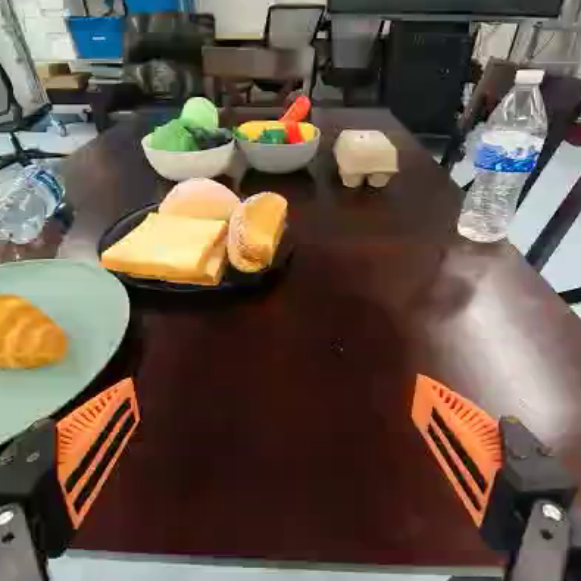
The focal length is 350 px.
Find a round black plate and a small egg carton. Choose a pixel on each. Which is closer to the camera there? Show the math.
Round black plate: at (236, 280), depth ≈ 39.4 cm
Small egg carton: at (366, 155), depth ≈ 58.8 cm
Depths: 39.4 < 58.8
Closer to the camera: round black plate
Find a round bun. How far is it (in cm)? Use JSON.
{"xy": [196, 196], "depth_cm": 47.6}
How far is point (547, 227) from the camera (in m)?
0.680
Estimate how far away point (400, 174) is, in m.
0.664
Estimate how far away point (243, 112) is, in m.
1.022
